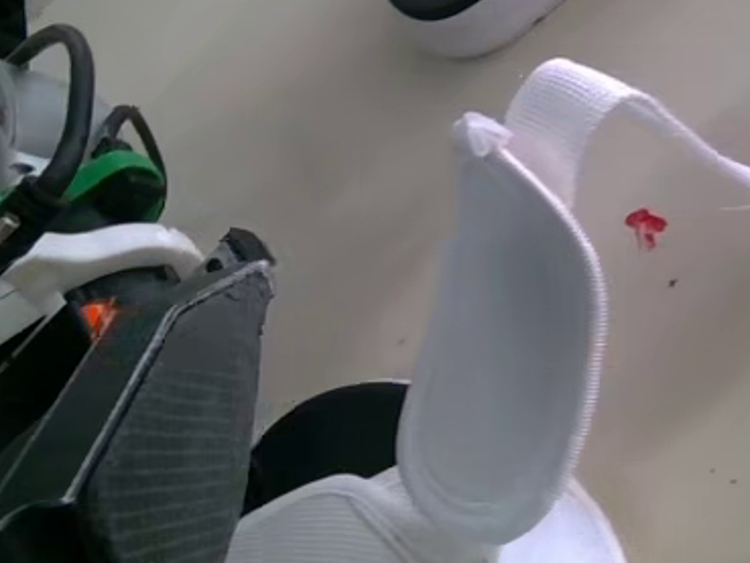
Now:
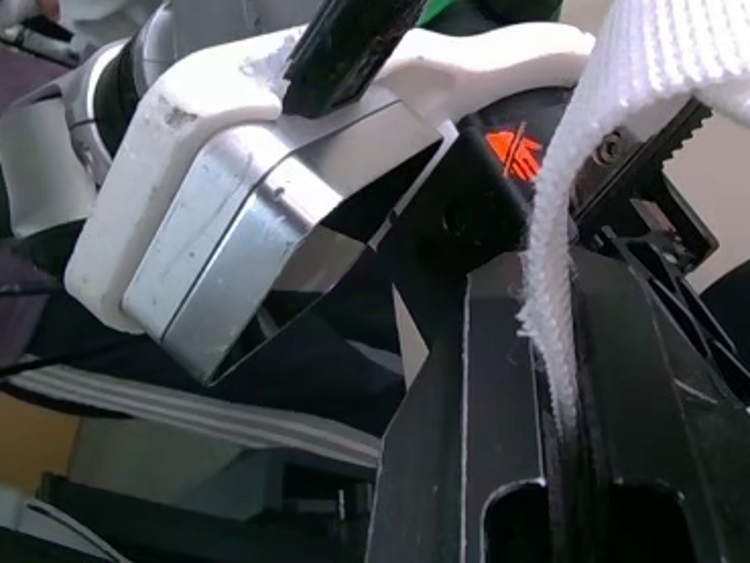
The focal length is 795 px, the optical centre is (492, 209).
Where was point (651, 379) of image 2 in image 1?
on the gripper
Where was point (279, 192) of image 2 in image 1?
out of view
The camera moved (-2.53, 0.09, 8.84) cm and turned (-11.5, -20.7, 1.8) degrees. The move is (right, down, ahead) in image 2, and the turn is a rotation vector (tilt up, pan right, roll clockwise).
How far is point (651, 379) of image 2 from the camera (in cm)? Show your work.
In image 1: it moves with the camera, so can't triangulate
Depth ≈ 6.6 cm
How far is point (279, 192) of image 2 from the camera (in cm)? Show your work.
In image 1: out of view, so can't triangulate
Depth ≈ 10.0 cm
